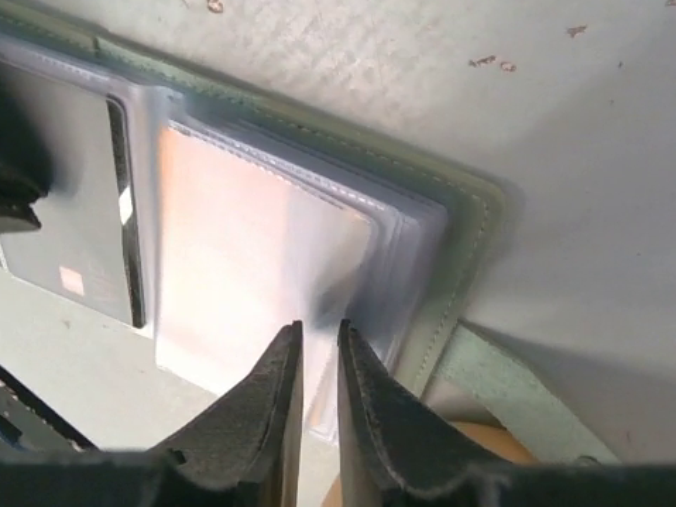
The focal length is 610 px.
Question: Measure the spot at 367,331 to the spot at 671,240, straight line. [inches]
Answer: 2.7 in

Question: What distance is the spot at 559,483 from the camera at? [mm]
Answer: 32 mm

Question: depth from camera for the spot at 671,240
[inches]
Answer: 4.6 in

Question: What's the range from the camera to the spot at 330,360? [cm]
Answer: 16.1 cm

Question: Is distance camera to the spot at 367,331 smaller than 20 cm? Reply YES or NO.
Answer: YES

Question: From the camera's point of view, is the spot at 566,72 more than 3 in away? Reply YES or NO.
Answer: YES

